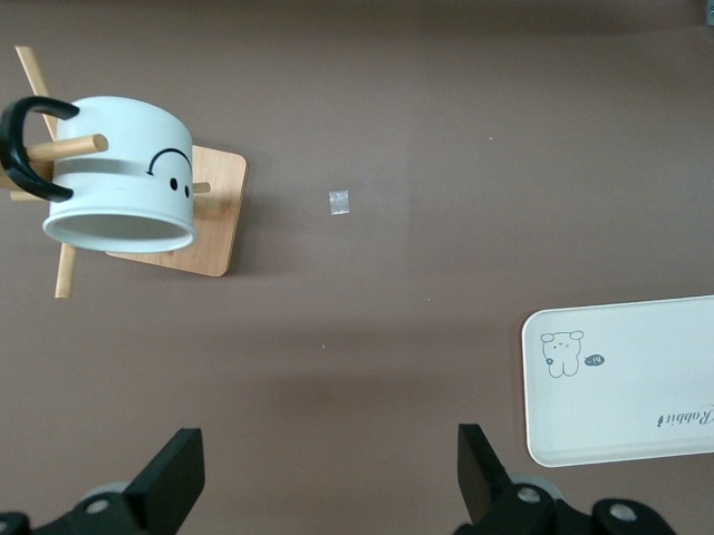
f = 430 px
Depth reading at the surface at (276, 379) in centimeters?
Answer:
57.4
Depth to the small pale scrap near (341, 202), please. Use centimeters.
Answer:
56.3
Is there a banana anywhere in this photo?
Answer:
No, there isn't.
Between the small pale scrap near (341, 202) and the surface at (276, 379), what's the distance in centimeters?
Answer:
25.0
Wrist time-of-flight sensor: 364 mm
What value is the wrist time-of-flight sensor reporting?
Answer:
The wrist time-of-flight sensor reports 364 mm.
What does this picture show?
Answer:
A white mug with a black handle hangs on a wooden rack on a brown surface, with a white tray to the right and two black gripper fingers at the bottom edge.
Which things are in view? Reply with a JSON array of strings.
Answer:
["white mug with a black handle", "wooden mug rack", "white tray", "small pale square", "black gripper fingers"]
